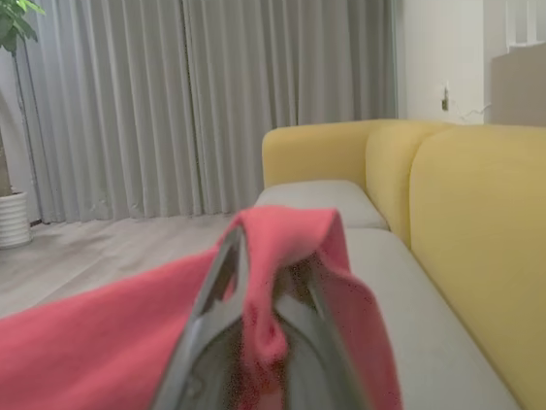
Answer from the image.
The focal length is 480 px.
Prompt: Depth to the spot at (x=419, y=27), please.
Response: 102.8 inches

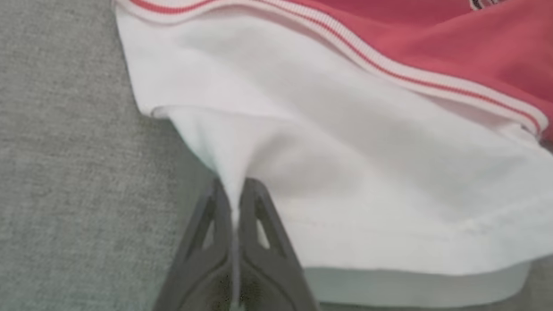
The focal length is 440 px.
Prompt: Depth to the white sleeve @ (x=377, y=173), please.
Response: 5.3 inches

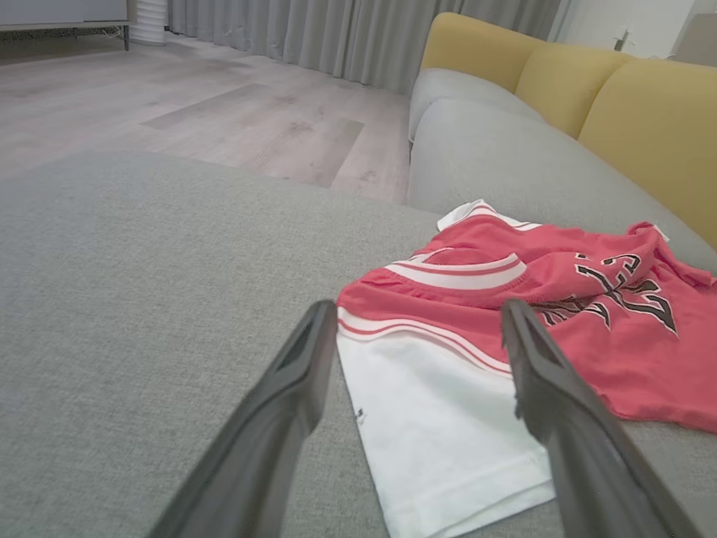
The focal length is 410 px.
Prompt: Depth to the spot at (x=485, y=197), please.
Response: 26.0 inches

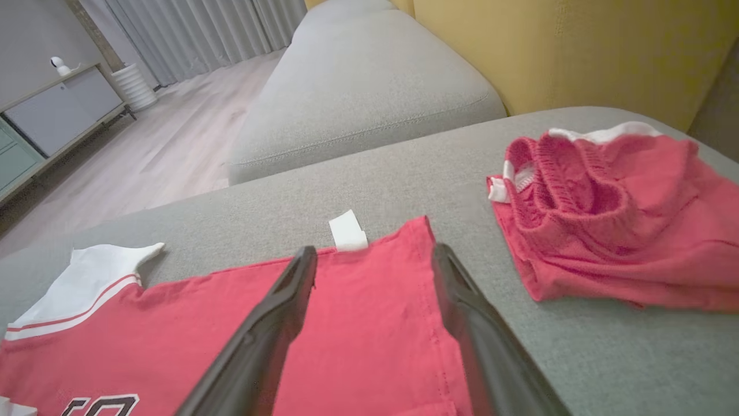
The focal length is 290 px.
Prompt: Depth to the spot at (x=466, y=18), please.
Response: 25.0 inches

